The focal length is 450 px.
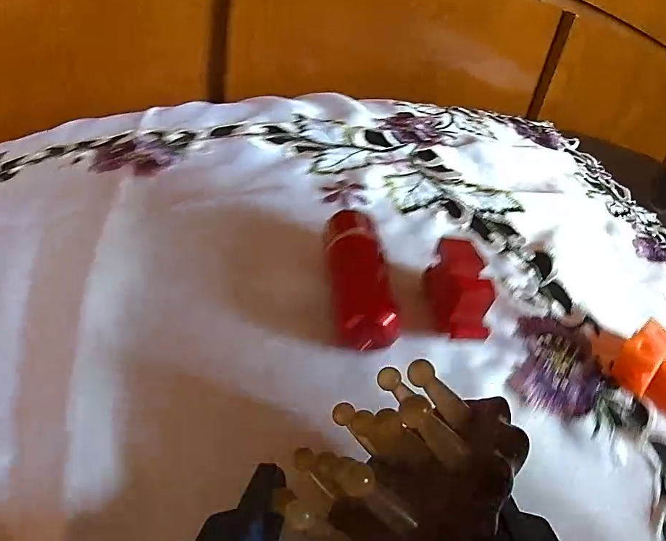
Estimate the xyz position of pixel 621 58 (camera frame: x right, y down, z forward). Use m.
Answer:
(0.389, -0.328, 0.486)

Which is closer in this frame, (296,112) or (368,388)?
(368,388)

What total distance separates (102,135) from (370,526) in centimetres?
32.0

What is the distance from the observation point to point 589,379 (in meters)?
0.172

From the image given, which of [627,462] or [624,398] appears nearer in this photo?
[627,462]

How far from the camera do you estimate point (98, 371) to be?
144mm

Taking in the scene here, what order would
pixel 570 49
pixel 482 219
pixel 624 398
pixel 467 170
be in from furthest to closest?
pixel 570 49
pixel 467 170
pixel 482 219
pixel 624 398

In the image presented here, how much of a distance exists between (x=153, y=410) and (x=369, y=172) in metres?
0.200

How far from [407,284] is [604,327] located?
108 mm

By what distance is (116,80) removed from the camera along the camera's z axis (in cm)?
35.8

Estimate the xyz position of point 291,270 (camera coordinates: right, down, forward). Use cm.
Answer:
(-1.9, 0.0, 20.3)

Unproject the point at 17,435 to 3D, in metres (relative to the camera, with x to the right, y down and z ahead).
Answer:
(-0.112, 0.050, 0.118)

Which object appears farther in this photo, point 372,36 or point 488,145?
point 372,36

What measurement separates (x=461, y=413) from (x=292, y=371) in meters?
0.079

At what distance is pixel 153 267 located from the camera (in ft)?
0.627

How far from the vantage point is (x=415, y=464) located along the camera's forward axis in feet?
0.290

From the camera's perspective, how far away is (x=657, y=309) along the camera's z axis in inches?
8.83

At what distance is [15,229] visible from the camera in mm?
202

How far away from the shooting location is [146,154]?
0.271 meters

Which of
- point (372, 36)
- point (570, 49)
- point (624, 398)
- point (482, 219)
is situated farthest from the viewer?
point (570, 49)

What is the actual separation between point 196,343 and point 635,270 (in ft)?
0.903

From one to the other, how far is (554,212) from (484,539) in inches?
10.47

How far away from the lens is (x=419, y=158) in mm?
310
